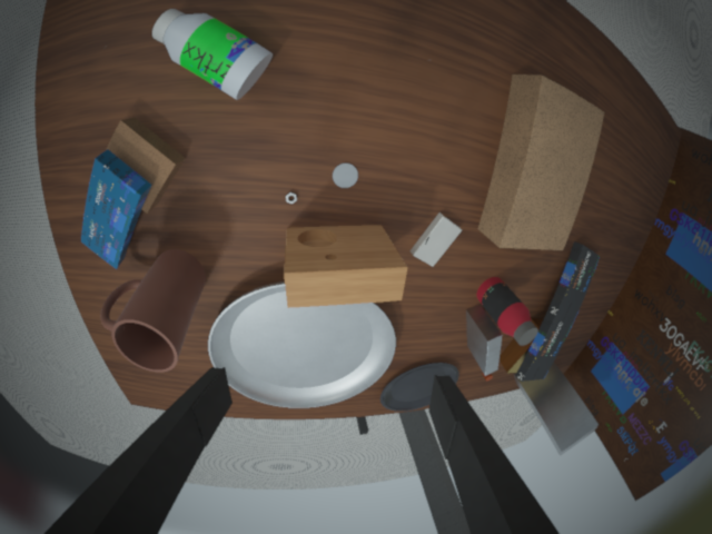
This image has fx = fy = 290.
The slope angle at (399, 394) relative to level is 1 deg.
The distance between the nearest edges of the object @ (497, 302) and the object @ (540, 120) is 7.1 cm.
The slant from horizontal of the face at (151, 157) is 0 deg.
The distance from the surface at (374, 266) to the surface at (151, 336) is 23.1 cm.
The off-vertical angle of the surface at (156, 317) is 0 deg.
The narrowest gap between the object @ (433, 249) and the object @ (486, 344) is 11.5 cm.
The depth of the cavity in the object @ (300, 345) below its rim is 2.2 cm.
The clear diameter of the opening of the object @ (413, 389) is 14.1 cm.
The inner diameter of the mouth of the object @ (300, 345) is 24.0 cm.
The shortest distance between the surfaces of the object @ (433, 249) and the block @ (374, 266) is 3.7 cm.
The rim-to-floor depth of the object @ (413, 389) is 0.8 cm.
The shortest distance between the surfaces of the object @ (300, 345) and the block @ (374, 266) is 1.4 cm.
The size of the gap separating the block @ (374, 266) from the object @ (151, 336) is 9.9 cm.
